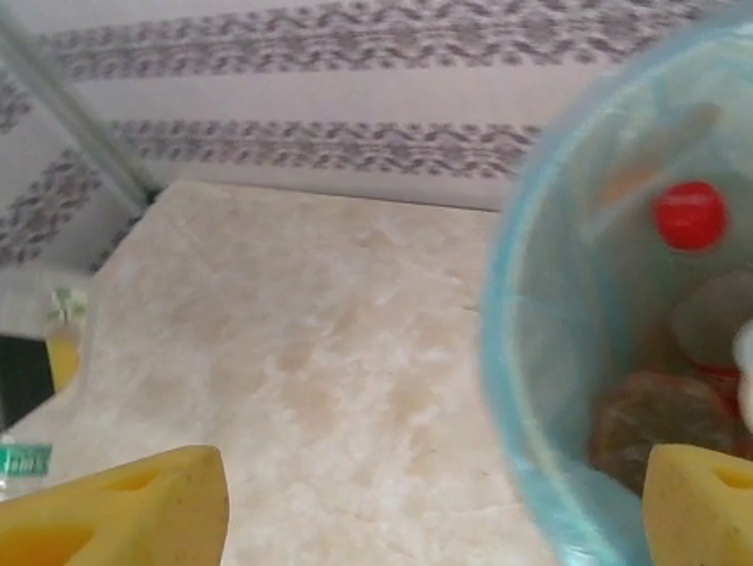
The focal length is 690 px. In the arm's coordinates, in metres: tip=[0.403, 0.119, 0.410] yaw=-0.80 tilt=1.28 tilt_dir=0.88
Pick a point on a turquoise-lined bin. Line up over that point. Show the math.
Turquoise-lined bin: at (522, 318)
Where the gripper would land: below the picture
Gap right in the picture ≈ -0.002 m
Gap up in the picture ≈ 0.103 m
Picture right, in the arm's axes = (cos(yaw), sin(yaw)) = (cos(-0.80), sin(-0.80)) = (0.697, -0.717)
Picture up, in the arm's axes = (-sin(yaw), cos(yaw)) = (0.717, 0.697)
Move = gap right * picture right + gap up * picture up = -0.002 * (0.697, -0.717) + 0.103 * (0.717, 0.697) = (0.072, 0.073) m
Goal = tip + move = (0.403, 0.119) + (0.072, 0.073) = (0.475, 0.192) m
Distance to move = sqrt(0.072^2 + 0.073^2) = 0.103 m
Lined up before moving (within 0.02 m)? 0.103 >= 0.02, so no
